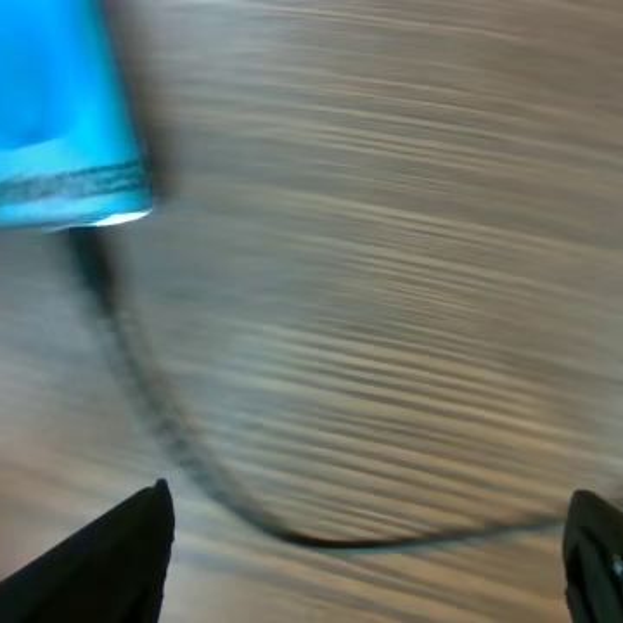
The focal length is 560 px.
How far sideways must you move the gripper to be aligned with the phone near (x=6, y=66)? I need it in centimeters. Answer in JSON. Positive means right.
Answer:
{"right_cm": -10.7}
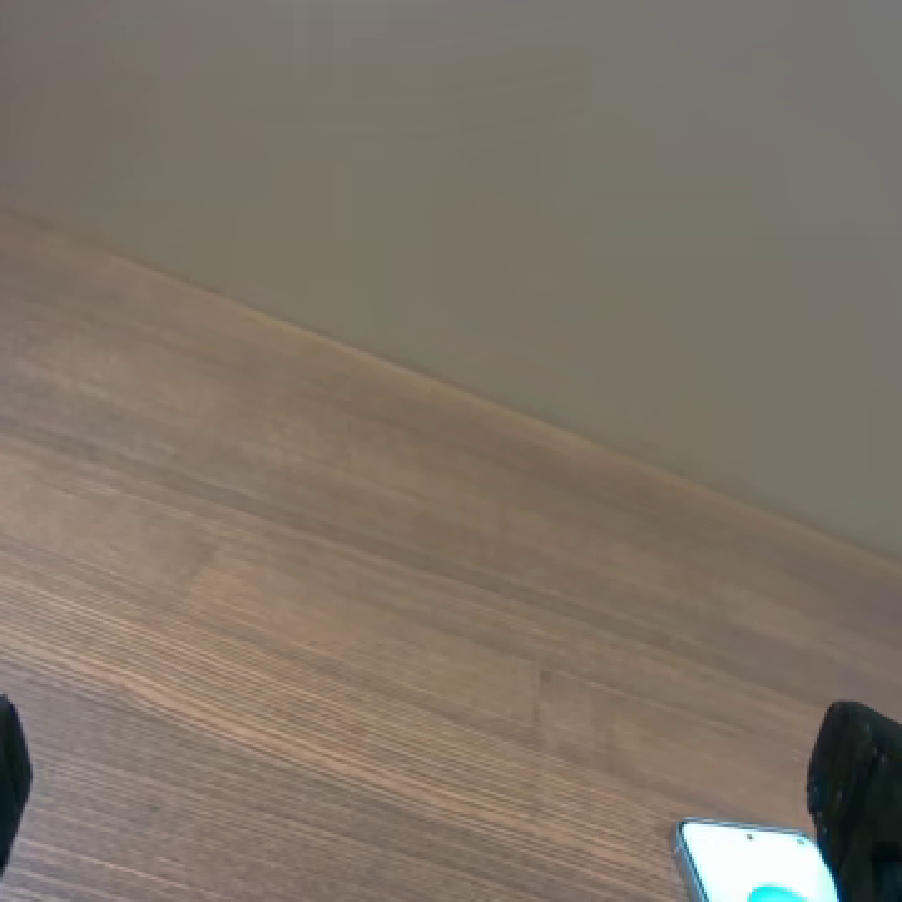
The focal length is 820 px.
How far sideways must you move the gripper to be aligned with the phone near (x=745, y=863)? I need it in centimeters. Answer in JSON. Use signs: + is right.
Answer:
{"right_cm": 12.6}
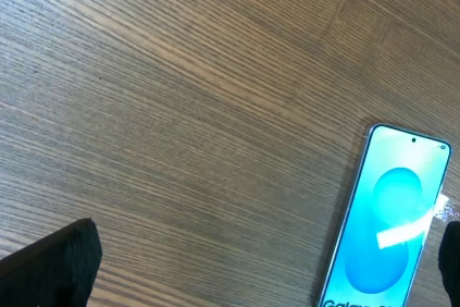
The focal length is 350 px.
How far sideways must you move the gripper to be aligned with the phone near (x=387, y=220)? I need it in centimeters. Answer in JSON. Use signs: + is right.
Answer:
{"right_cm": 8.0}
